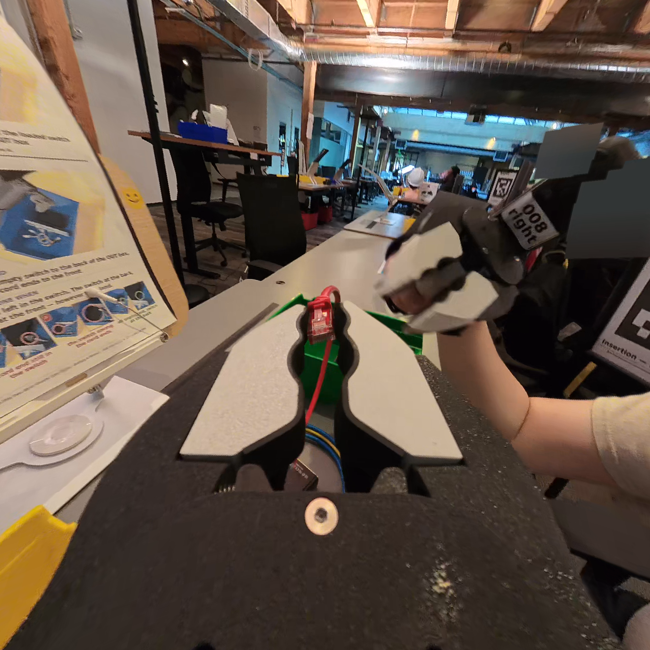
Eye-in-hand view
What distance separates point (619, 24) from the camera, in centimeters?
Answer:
It's roughly 377.8 cm from the lens.
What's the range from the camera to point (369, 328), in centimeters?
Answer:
I'd estimate 10.8 cm.
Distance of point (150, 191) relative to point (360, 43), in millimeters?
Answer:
4427 mm or so.
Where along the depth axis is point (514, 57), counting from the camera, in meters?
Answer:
Depth: 4.066 m.
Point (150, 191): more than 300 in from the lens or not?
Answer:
No
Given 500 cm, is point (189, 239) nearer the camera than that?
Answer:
Yes
